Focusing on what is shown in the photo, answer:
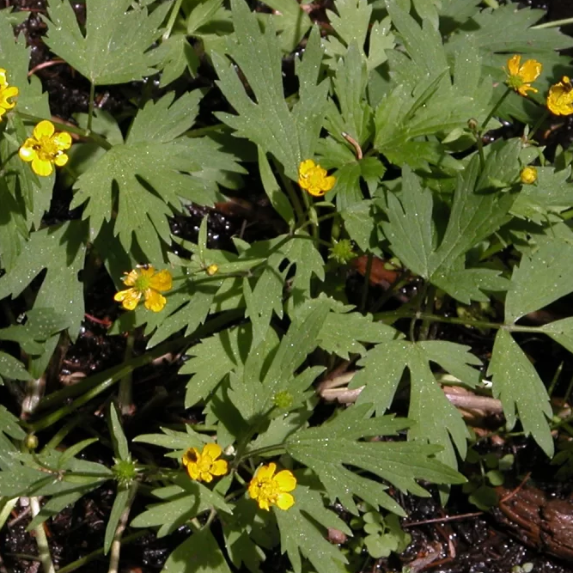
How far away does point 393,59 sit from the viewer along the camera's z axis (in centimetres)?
313

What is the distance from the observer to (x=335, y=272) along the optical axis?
318 centimetres

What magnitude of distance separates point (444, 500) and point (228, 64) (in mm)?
1421

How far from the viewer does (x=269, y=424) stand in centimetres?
287

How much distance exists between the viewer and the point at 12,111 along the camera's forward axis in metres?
2.58

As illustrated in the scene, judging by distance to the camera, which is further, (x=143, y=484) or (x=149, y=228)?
(x=143, y=484)

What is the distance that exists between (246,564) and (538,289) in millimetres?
1221

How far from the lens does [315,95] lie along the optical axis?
2873 millimetres

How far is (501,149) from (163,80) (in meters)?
1.01

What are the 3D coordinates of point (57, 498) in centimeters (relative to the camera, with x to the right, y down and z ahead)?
(-64, 59, 289)

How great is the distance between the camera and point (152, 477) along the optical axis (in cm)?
287

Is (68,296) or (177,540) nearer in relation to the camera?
(68,296)

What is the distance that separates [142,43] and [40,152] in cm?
45

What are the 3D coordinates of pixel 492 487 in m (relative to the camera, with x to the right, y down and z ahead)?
(0.70, 0.69, 3.56)

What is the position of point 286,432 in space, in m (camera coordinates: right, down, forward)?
(0.00, 0.40, 2.87)

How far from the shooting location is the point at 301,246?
2864 millimetres

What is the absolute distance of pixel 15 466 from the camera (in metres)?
2.80

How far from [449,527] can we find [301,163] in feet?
5.00

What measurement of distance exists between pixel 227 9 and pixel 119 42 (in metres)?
0.66

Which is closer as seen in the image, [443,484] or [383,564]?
[443,484]

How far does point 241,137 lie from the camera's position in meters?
3.09
